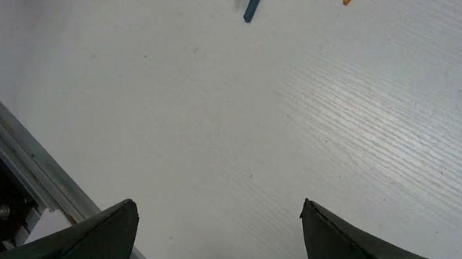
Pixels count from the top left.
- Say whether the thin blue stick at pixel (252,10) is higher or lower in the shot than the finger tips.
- Higher
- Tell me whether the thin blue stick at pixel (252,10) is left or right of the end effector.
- Right
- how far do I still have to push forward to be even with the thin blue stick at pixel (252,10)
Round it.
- About 0.22 m
